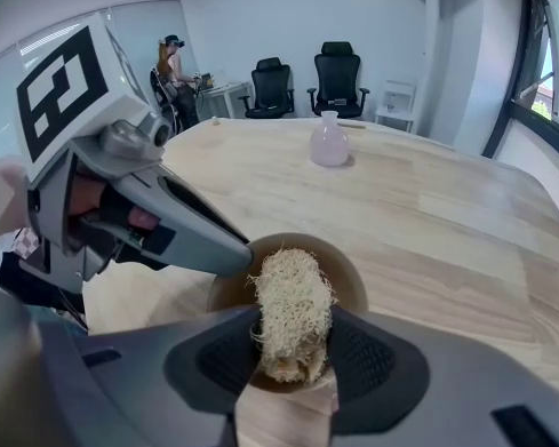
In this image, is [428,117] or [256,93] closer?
[428,117]

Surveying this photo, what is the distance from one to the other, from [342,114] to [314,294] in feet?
6.57

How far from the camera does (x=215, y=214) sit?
144 mm

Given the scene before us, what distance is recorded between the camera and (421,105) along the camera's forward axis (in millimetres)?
1178

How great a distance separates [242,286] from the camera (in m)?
0.13

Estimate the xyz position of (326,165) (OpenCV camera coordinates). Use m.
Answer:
(0.087, -0.110, 0.307)

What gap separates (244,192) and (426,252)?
11.16 inches

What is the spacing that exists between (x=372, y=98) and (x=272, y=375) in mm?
2496

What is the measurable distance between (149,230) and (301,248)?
99 mm

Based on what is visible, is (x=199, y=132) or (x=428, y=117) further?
(x=428, y=117)

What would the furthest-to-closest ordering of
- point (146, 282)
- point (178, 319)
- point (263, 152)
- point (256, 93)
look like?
point (256, 93)
point (263, 152)
point (146, 282)
point (178, 319)

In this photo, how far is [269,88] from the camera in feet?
6.35

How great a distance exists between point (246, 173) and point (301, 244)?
252 millimetres

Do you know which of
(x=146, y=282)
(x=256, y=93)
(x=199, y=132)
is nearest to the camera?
(x=146, y=282)

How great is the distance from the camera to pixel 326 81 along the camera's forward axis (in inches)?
64.34

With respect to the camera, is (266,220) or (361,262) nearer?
(361,262)

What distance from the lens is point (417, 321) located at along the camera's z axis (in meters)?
0.12

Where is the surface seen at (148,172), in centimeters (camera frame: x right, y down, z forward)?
(-8.9, -3.4, 10.1)

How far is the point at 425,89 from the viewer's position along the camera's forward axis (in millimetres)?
1049

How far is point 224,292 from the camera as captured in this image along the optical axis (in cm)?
12.5

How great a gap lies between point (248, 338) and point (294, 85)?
267.1 cm

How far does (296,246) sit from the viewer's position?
12.8 centimetres

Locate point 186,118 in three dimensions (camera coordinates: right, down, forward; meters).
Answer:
(-1.240, -1.369, 1.947)
